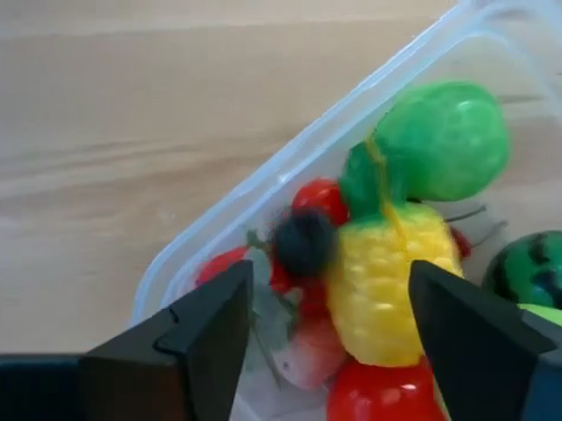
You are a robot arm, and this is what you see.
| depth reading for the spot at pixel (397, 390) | 5 inches |
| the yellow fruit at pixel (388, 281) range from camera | 5 inches |
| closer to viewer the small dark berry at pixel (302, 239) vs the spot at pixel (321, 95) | the small dark berry at pixel (302, 239) |
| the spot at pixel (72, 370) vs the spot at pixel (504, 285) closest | the spot at pixel (72, 370) |
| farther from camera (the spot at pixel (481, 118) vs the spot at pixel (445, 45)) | the spot at pixel (445, 45) |
